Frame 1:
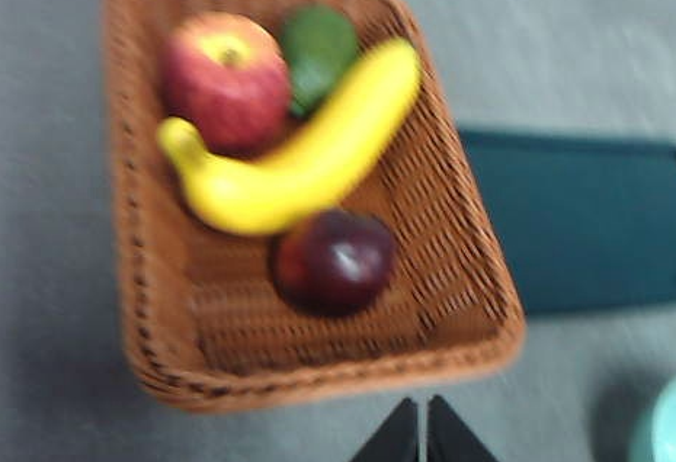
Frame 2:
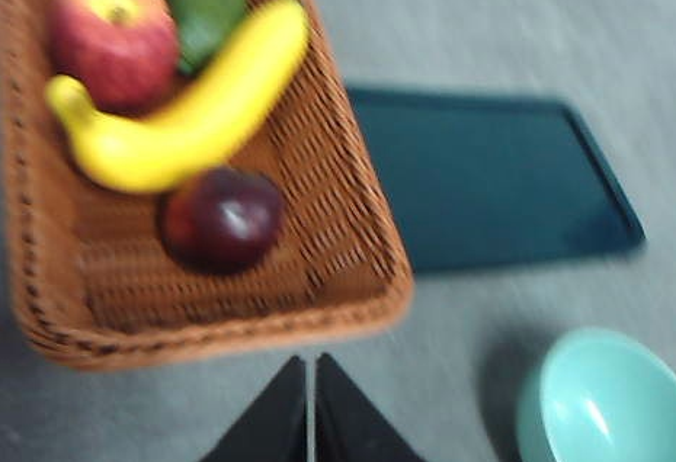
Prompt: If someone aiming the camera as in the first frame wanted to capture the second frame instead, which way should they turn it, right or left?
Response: Right

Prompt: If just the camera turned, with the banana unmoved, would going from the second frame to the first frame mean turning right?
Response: No

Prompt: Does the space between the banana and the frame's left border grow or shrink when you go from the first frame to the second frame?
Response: Shrink

